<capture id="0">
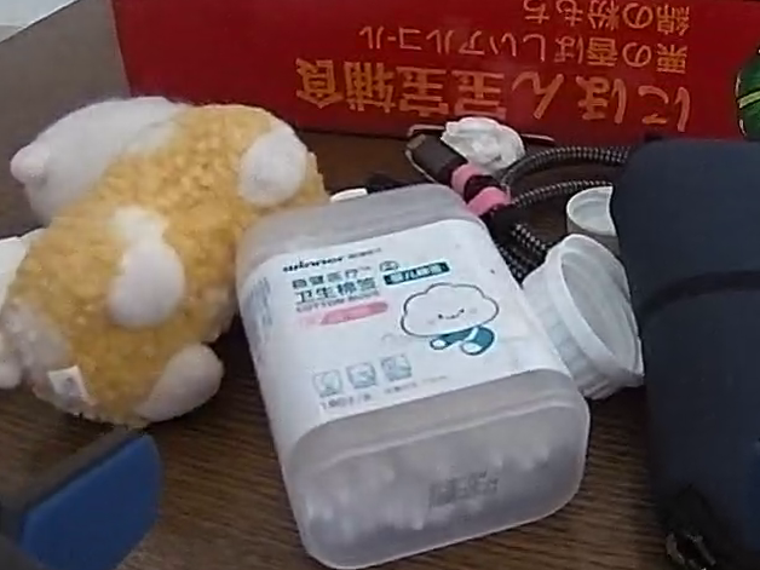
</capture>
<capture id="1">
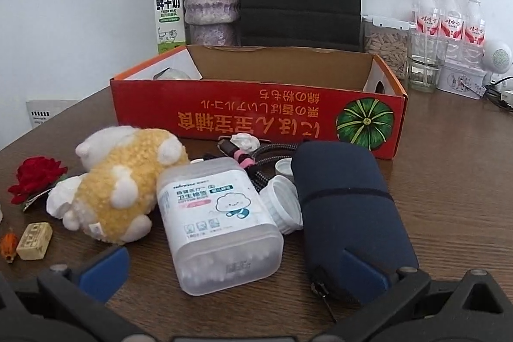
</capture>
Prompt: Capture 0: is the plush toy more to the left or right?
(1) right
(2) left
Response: (2) left

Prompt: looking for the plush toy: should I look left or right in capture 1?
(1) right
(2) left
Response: (2) left

